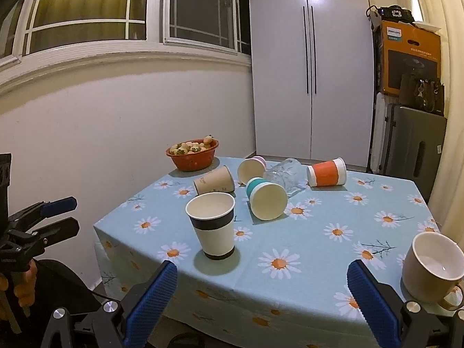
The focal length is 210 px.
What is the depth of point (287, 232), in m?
0.389
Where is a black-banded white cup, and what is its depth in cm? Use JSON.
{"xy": [208, 219], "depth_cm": 28.1}
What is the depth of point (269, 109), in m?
1.692
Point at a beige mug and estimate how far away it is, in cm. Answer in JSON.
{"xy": [434, 264], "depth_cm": 24.8}
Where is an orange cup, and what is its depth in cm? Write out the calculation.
Pixel: (329, 172)
Edges: (326, 161), (327, 185)
Apparent size = sqrt((327 - 326)^2 + (185 - 161)^2) = 24 px
Actual size: about 6.1 cm
Depth = focal length * actual size / apparent size = 210 * 6.1 / 24 = 53.4 cm
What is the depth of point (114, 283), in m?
0.441
